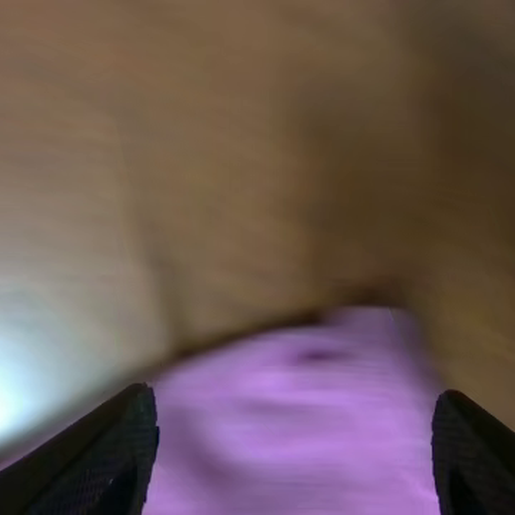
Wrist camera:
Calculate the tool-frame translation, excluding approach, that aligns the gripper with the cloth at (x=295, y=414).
0.1 cm to the right, then 8.5 cm down
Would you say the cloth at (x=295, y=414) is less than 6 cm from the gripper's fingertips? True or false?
False
